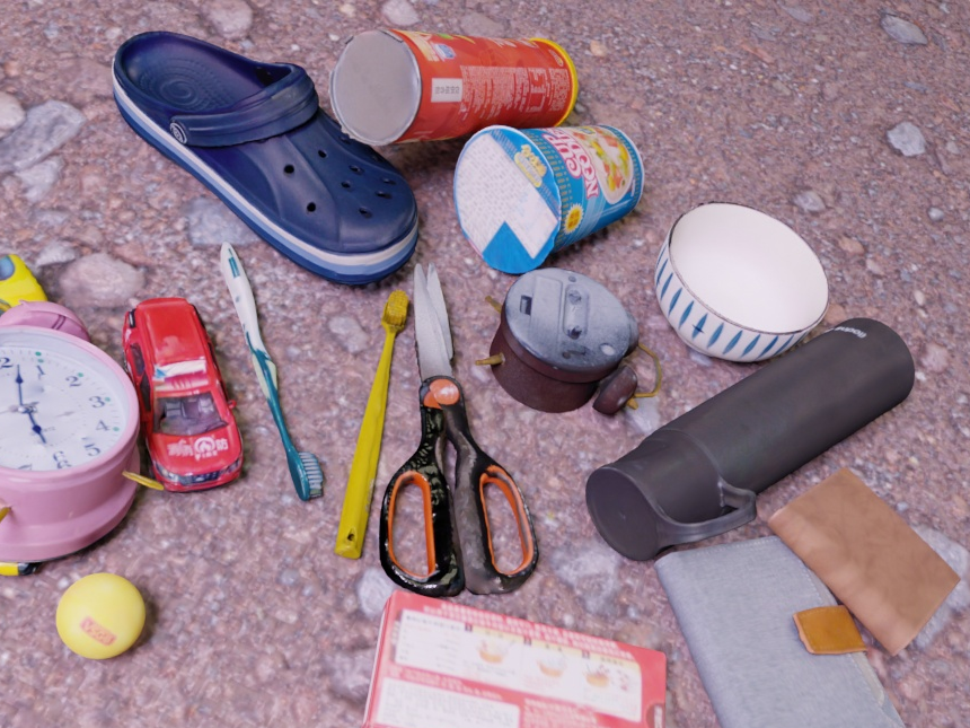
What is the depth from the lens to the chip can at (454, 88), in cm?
70.8
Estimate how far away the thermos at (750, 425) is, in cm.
63.7
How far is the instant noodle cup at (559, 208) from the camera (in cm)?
71.9
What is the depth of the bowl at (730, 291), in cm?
71.1
